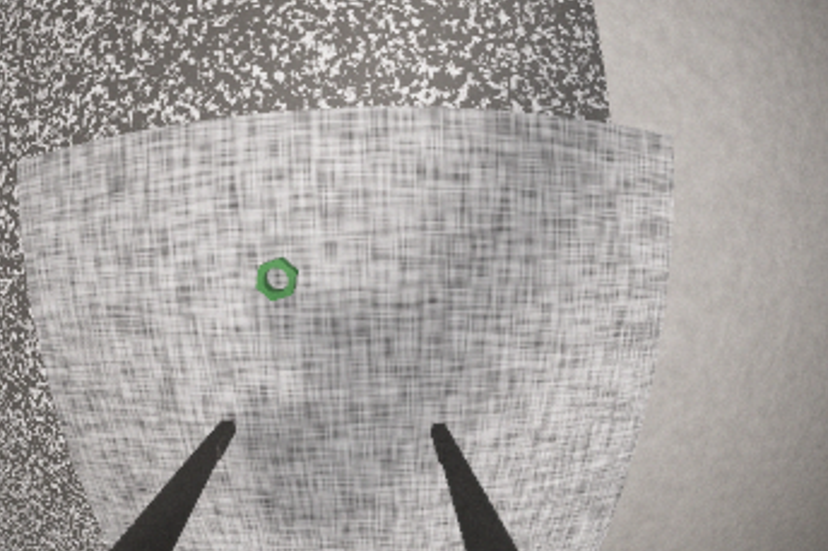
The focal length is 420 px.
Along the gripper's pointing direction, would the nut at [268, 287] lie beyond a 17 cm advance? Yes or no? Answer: No
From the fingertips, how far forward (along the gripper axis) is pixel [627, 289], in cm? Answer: Around 9.0 cm
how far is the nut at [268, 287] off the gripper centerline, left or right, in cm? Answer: Left by 3.8 cm
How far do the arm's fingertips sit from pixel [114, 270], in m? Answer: Around 0.165 m
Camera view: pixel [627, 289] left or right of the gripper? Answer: Right
